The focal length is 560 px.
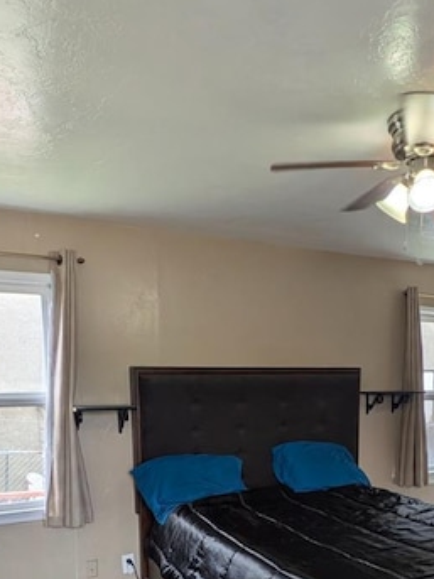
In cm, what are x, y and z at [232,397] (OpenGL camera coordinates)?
(10, -75, -379)

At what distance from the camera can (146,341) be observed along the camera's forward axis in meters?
3.68

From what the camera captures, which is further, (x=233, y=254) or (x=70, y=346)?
(x=233, y=254)

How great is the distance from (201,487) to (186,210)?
160 cm

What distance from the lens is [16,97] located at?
2.19 m

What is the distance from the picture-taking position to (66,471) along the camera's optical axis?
3.17m

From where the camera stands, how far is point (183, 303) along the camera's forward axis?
12.6 ft

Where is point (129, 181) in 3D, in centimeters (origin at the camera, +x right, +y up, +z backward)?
(-41, 45, -297)

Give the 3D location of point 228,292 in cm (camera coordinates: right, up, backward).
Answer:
(9, -7, -400)

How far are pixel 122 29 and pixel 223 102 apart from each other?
0.46 m

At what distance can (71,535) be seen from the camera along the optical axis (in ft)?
10.7

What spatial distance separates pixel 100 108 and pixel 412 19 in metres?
1.06

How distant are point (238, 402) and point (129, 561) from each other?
1.29 meters

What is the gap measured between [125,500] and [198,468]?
1.69 feet

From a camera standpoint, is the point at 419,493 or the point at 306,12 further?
the point at 419,493

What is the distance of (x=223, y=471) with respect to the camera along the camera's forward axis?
346cm

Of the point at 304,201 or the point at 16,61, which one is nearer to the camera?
the point at 16,61

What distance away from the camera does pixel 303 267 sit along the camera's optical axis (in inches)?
169

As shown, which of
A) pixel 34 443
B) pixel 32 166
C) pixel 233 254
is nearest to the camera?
pixel 32 166

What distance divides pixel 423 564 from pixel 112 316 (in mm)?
2349

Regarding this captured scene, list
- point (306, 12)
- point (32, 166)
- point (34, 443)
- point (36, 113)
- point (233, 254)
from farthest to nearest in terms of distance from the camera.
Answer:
point (233, 254)
point (34, 443)
point (32, 166)
point (36, 113)
point (306, 12)

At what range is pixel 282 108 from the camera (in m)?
2.20

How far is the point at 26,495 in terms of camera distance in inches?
128
